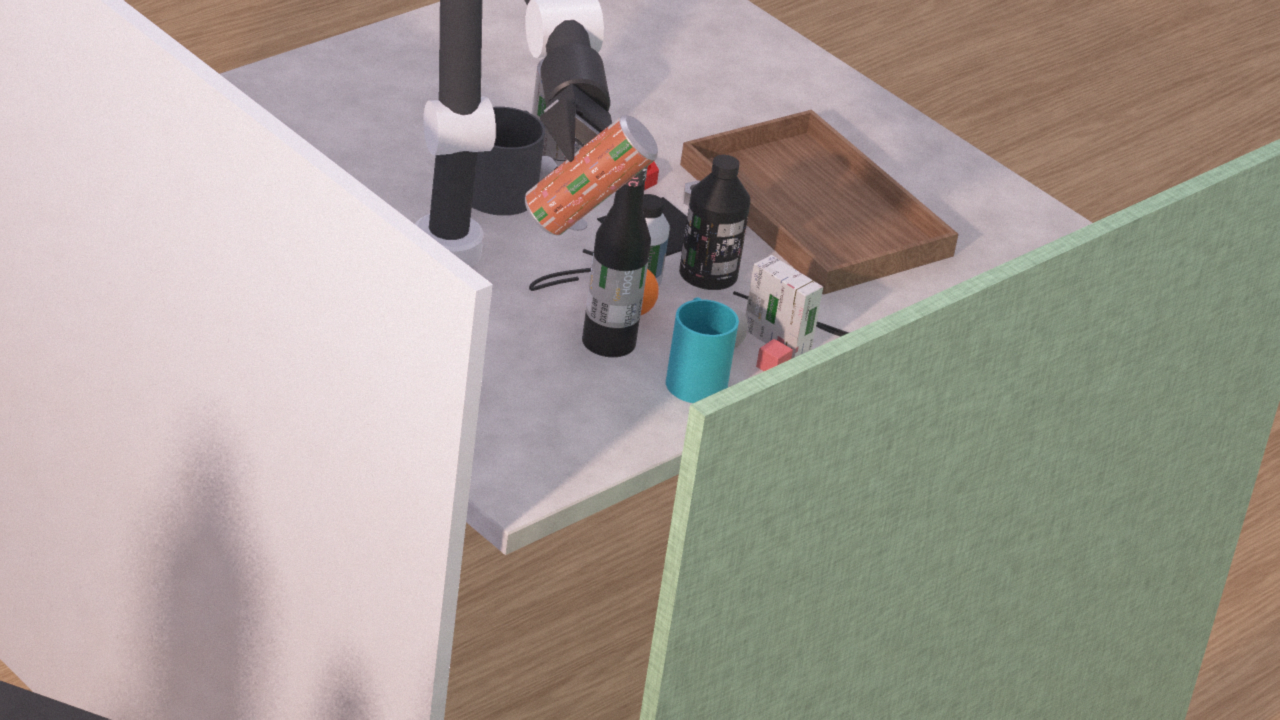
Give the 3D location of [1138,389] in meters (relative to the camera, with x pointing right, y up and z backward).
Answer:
(0.538, -0.032, -3.432)

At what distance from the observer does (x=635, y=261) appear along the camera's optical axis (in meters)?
3.397

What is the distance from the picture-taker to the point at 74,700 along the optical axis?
12.736 feet

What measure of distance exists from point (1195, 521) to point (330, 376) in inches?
43.35

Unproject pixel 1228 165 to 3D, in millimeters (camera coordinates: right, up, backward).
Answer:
(619, 205, -3342)

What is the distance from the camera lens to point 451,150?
3.473m

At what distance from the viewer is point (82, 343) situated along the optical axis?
3563 millimetres

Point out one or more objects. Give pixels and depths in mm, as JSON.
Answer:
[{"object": "tray", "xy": [825, 202], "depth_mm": 3765}]

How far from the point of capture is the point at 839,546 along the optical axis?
3166 mm

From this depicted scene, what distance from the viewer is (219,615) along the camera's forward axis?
11.580 feet

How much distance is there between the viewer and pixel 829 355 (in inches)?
117.22

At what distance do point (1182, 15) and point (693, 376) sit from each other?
102.19 inches

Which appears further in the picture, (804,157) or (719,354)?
(804,157)

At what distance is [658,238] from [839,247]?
0.260 metres

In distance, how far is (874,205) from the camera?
3.773 metres

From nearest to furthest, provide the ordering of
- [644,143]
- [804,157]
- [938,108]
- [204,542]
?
[644,143] < [204,542] < [804,157] < [938,108]

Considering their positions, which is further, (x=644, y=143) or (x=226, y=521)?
(x=226, y=521)

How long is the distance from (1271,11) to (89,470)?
9.470 feet
